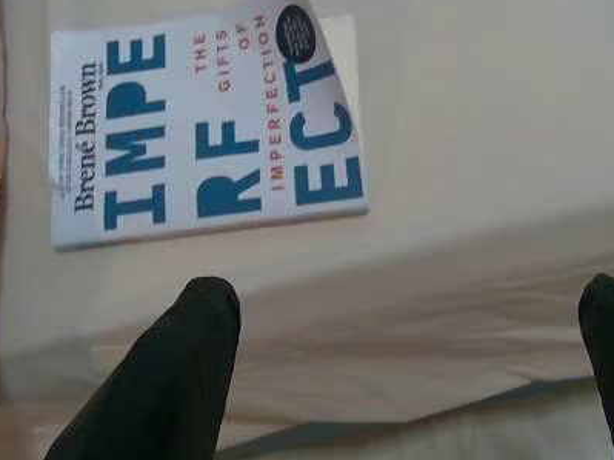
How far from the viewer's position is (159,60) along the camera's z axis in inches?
15.30

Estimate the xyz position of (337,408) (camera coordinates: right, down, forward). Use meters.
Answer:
(0.022, 0.124, 0.440)

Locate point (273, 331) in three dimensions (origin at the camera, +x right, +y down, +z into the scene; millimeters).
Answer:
(-19, 57, 359)

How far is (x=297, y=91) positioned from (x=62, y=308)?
180 mm

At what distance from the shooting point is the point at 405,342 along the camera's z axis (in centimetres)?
38.2

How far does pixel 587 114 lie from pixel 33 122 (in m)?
0.346

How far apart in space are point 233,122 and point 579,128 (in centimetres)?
19.8

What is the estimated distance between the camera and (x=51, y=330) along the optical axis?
362 mm

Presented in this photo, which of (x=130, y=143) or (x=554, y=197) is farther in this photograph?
(x=130, y=143)

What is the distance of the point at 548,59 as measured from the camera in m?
0.361

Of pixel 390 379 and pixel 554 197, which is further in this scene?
pixel 390 379

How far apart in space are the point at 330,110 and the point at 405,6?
10.8cm

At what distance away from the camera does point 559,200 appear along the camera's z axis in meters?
0.323

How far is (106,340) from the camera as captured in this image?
14.16 inches

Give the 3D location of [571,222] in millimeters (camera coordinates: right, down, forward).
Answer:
(142, -4, 323)

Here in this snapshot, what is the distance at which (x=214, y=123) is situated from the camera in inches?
14.54

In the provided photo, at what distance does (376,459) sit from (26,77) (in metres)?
0.504

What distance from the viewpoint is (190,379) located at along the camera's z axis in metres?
0.080

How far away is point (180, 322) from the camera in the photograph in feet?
0.298

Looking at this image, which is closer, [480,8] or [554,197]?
[554,197]

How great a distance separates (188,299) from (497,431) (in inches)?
25.27
